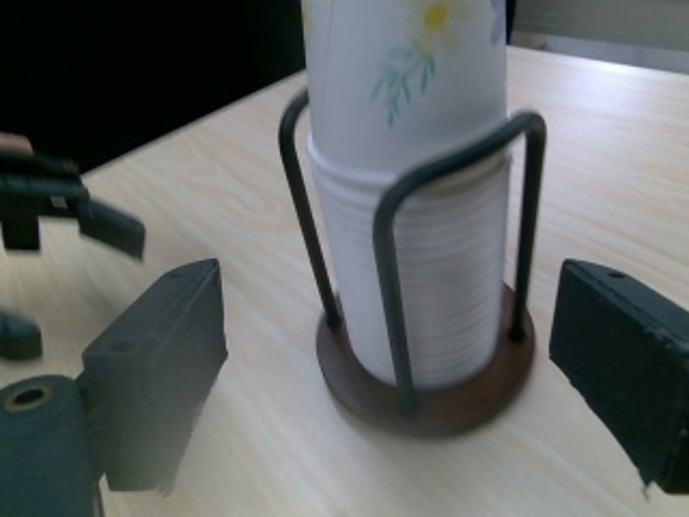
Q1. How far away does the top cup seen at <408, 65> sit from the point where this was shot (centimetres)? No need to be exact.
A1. 12cm

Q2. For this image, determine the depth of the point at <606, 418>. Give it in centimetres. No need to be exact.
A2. 8cm

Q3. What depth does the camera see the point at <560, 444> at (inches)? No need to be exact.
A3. 8in

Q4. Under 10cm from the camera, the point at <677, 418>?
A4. yep

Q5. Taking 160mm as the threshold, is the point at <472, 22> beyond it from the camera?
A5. nope

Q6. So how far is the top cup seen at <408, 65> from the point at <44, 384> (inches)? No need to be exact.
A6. 4in

